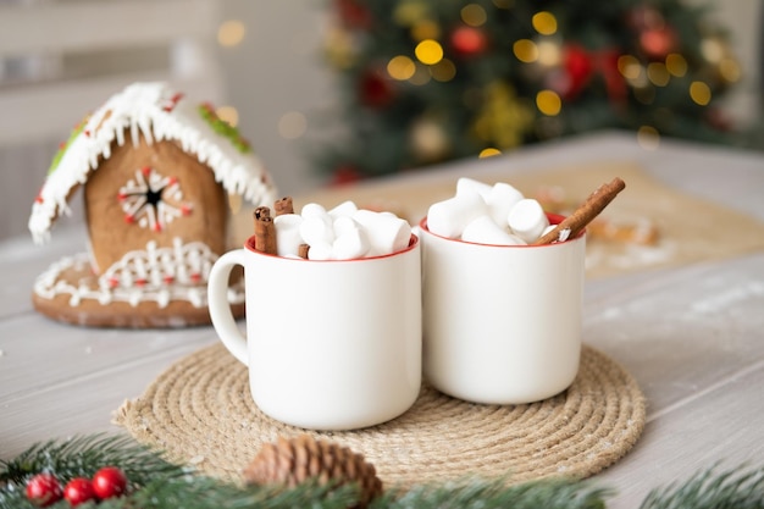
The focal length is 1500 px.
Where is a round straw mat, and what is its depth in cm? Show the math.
Pixel: (404, 443)
Edges: (115, 418), (638, 432)
Span in the image = sqrt((638 - 115)^2 + (432 - 418)^2) = 523 px
Actual span: about 27.6 cm
Distance = focal length * actual span / span in the image = 1500 * 27.6 / 523 = 79.2 cm
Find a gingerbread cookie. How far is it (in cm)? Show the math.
Pixel: (147, 210)
Edges: (90, 325), (195, 103)
Span in the image = sqrt((195 - 90)^2 + (325 - 103)^2) = 246 px
Actual span: about 16.1 cm
Distance = focal length * actual span / span in the image = 1500 * 16.1 / 246 = 98.2 cm
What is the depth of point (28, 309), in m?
1.02
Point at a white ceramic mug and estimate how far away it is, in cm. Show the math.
Pixel: (325, 336)
Edges: (210, 299), (420, 363)
Span in the image = sqrt((420 - 210)^2 + (363 - 299)^2) = 220 px
Actual span: about 11.3 cm
Distance = focal length * actual span / span in the image = 1500 * 11.3 / 220 = 77.0 cm
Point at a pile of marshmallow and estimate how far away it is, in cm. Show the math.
Pixel: (341, 232)
Edges: (276, 232), (410, 233)
Span in the image = sqrt((410 - 276)^2 + (233 - 232)^2) = 134 px
Actual span: about 6.9 cm
Distance = focal length * actual span / span in the image = 1500 * 6.9 / 134 = 77.2 cm
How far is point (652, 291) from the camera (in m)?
1.05
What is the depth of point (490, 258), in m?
0.79
